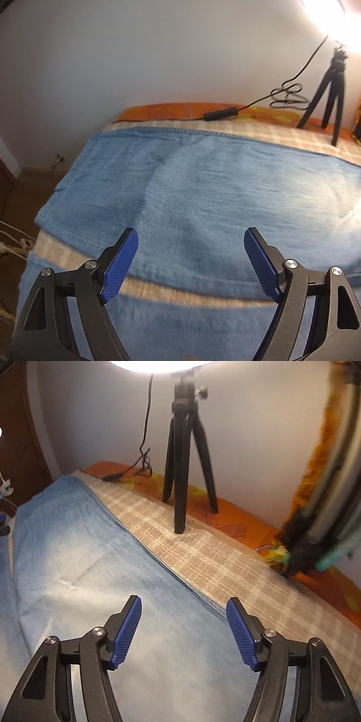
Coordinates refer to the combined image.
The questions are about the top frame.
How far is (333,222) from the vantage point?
0.145 meters

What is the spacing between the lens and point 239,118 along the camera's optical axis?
30.1 cm

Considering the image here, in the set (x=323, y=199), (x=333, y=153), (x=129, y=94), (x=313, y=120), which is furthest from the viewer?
(x=129, y=94)

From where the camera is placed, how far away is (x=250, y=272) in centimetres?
12.5

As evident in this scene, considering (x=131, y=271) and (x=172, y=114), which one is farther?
(x=172, y=114)

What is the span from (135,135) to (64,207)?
0.179 meters

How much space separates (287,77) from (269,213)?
0.898 ft

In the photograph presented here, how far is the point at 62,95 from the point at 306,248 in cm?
69.2

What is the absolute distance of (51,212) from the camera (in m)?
0.205

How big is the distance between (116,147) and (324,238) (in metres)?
0.344

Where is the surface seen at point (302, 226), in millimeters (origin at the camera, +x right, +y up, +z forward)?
(134, -51, 146)

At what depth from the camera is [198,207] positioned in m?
0.180

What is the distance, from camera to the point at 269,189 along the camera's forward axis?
0.607 ft

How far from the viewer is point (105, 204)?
0.661 ft

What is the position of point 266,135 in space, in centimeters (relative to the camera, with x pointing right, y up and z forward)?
(14.9, 7.8, 26.0)

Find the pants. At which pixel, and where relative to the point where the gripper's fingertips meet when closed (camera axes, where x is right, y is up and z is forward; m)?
[208,195], offset (0.023, 0.022, 0.061)

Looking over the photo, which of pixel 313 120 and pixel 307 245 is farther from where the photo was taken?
pixel 313 120

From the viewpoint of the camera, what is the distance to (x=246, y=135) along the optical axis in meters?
0.265
